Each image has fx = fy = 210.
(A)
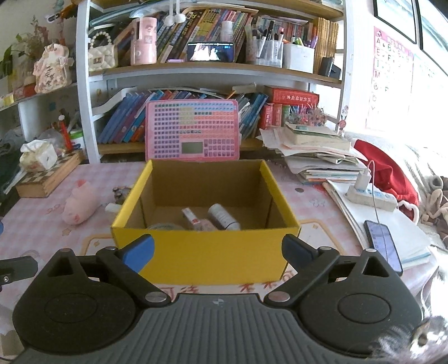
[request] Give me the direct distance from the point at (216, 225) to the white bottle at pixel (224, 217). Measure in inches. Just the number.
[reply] 1
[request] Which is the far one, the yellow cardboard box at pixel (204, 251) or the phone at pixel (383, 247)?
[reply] phone
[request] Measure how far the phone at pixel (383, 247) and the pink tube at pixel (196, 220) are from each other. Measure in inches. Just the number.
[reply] 16
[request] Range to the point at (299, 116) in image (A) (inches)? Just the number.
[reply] 30
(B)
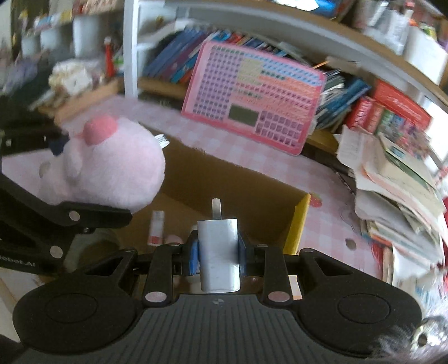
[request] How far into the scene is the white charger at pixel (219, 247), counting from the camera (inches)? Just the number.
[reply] 5
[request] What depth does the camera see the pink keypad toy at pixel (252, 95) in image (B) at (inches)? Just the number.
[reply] 18
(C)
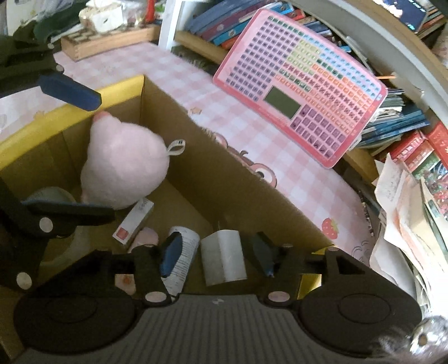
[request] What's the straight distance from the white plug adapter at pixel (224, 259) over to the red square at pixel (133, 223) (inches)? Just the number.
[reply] 4
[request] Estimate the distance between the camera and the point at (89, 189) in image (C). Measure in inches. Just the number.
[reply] 7
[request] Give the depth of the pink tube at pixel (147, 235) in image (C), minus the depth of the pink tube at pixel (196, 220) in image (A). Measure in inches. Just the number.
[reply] -7
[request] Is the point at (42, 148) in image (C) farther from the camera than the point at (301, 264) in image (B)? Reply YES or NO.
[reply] YES.
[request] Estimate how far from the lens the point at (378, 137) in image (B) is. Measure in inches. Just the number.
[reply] 15
